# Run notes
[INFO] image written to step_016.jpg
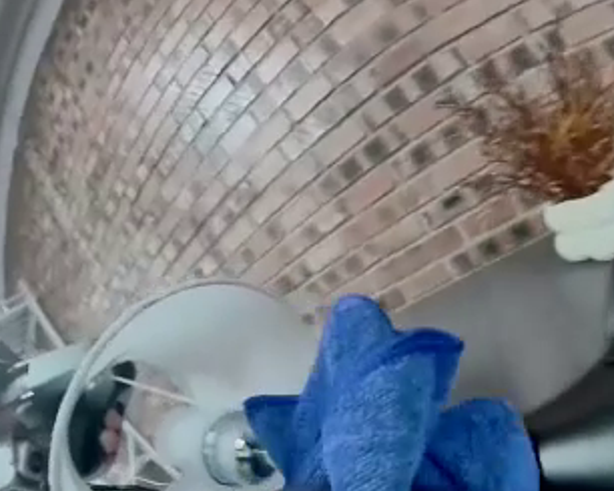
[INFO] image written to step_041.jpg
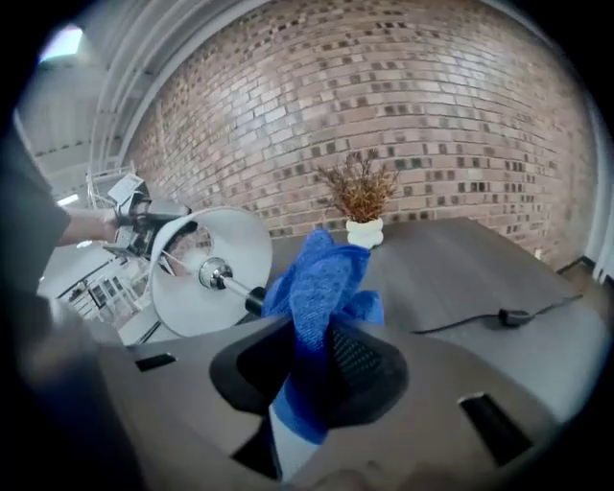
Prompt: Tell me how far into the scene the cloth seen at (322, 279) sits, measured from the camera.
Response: approx. 10.5cm

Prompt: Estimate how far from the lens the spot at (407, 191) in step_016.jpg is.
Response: approx. 63.2cm

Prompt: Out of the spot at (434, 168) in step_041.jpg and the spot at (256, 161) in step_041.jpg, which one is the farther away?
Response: the spot at (256, 161) in step_041.jpg

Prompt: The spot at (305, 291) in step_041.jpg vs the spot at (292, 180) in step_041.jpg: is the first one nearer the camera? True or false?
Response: true

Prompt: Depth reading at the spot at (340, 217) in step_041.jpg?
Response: approx. 69.1cm

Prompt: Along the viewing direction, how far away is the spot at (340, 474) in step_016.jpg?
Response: approx. 7.8cm

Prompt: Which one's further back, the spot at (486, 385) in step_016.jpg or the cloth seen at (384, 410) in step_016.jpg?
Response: the spot at (486, 385) in step_016.jpg

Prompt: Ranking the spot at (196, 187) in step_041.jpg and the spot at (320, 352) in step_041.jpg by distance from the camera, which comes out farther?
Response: the spot at (196, 187) in step_041.jpg

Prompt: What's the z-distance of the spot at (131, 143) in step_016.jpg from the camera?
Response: approx. 95.0cm

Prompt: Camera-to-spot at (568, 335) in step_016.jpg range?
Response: approx. 20.5cm

